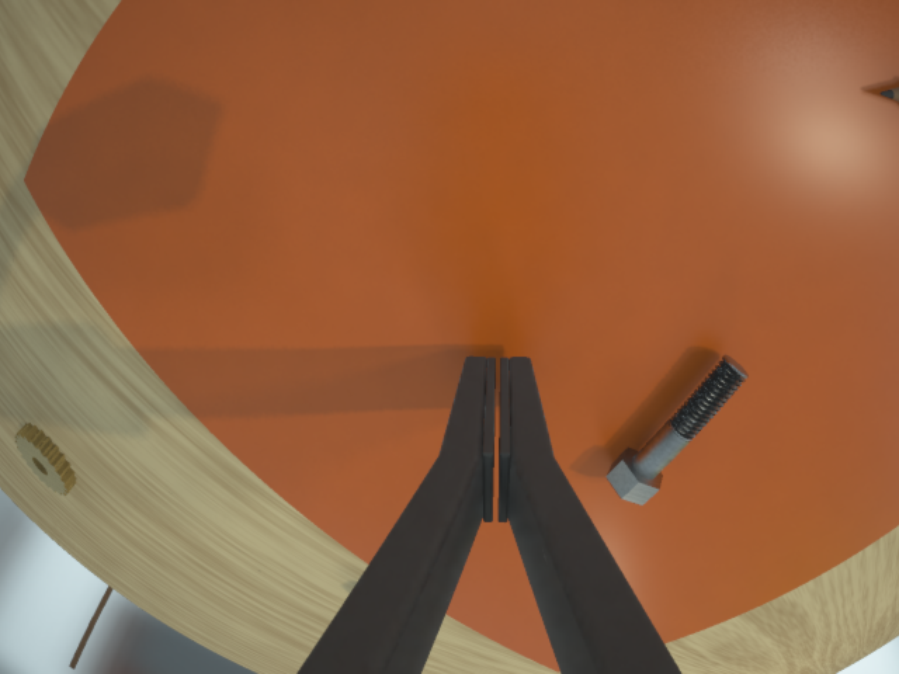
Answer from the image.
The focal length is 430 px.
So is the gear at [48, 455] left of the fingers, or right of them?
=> left
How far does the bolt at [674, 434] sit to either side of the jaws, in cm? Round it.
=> right 4 centimeters
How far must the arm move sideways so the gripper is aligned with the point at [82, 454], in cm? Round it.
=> left 18 centimeters
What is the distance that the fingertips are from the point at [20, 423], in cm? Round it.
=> 24 centimeters
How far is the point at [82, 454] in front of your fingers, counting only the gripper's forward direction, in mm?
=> 6 millimeters
